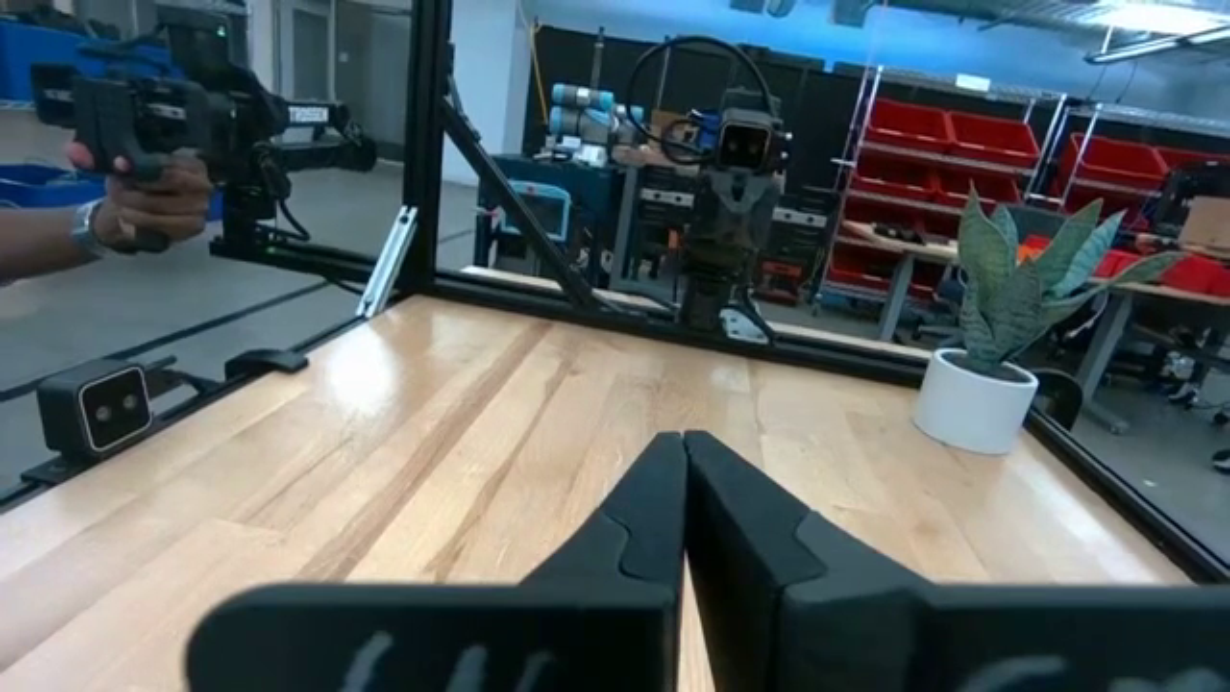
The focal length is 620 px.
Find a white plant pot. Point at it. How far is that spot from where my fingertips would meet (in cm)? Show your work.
Where the fingertips would meet: pixel (677, 454), depth ≈ 10.9 cm
White plant pot: pixel (971, 406), depth ≈ 56.7 cm
Forward = object depth − fingertip depth = 56.7 − 10.9 = 45.8 cm
Right of the fingertips ≈ 31.5 cm
Down from the fingertips ≈ 3.5 cm
Straight-line distance = √(forward² + right² + down²) = √(45.8² + 31.5² + 3.5²) = 55.7 cm
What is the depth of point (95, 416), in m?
0.360
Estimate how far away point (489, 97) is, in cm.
453.6
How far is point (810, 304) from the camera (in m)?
3.891
